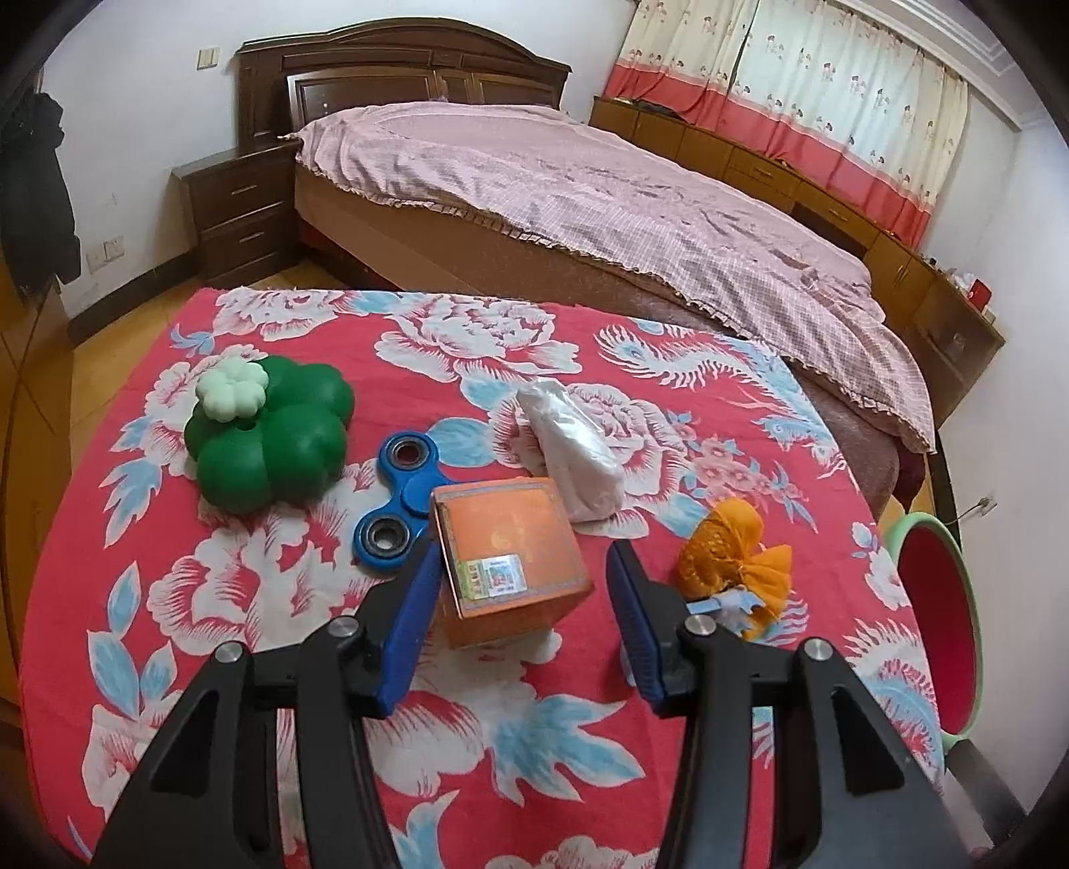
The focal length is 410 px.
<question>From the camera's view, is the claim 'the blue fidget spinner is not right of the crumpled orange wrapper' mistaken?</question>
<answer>no</answer>
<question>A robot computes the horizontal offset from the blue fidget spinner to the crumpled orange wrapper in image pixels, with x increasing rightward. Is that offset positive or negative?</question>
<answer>positive</answer>
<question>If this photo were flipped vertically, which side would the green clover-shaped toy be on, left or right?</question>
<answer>left</answer>
